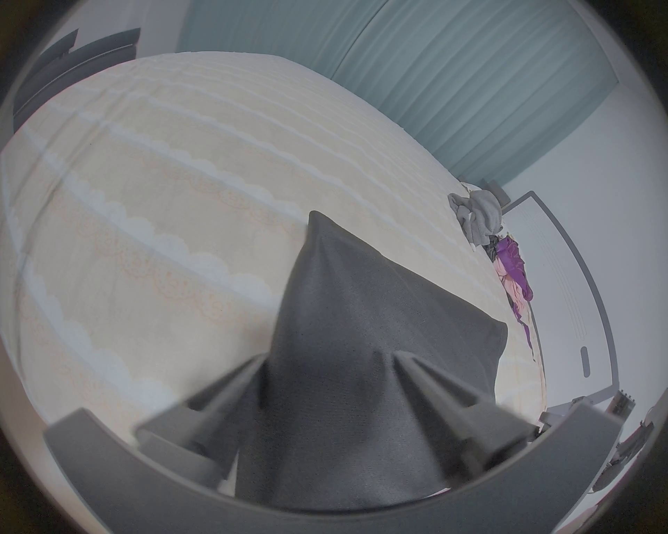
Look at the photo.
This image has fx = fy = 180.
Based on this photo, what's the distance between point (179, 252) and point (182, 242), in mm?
8
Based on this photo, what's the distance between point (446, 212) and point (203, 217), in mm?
487
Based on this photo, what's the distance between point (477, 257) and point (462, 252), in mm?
131
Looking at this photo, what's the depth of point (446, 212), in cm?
40.0
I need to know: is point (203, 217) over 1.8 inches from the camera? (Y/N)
Y
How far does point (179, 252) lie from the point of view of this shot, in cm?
8.8
